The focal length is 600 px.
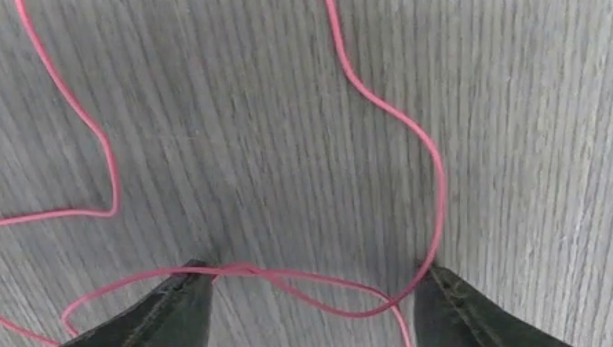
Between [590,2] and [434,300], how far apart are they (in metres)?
0.07

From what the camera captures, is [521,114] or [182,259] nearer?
[521,114]

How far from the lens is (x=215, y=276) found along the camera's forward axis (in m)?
0.15

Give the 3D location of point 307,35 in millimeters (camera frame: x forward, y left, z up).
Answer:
(118, 0, 27)

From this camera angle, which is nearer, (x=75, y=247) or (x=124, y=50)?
(x=124, y=50)

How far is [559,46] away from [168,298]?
9.0 cm

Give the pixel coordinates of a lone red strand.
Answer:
(113, 178)

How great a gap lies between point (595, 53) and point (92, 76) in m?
0.10

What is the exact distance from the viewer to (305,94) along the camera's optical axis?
0.12 meters

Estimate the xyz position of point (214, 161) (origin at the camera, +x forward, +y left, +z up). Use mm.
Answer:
(135, 21, 3)

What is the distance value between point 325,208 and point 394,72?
0.04 metres

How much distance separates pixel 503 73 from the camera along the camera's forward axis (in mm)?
119

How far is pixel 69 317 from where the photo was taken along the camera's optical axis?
0.17 metres

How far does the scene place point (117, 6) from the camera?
0.12 m

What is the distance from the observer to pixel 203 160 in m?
0.14

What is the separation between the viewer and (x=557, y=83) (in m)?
0.12

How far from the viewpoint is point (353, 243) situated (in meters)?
0.14
